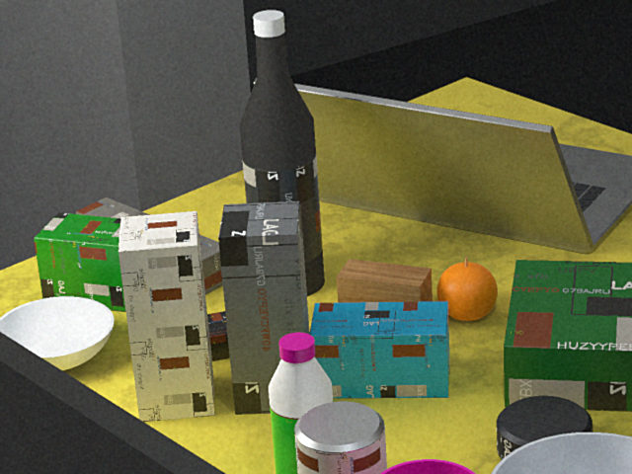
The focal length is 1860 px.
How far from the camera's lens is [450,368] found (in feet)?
5.902

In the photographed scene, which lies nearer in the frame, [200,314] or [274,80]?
[200,314]

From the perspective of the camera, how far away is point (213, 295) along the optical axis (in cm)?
196.0

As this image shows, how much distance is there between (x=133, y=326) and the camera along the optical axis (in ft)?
5.578

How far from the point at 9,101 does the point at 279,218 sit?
1.446 metres

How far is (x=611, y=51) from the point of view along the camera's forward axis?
4756 millimetres

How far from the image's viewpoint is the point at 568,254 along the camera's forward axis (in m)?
1.994

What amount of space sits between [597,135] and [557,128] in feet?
0.175

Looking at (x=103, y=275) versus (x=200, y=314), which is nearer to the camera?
(x=200, y=314)

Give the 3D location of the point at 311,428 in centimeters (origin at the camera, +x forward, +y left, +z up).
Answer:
(151.8, 0.4, -15.6)

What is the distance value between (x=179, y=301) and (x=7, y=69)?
1408 millimetres

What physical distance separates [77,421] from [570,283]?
798 millimetres

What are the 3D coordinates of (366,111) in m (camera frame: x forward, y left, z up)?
(1.931, -0.053, 0.131)

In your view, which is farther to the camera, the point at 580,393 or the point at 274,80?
the point at 274,80

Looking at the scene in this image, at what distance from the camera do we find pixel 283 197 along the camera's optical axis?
188.6 cm

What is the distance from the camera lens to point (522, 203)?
1.959 metres

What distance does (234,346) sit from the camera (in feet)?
5.623
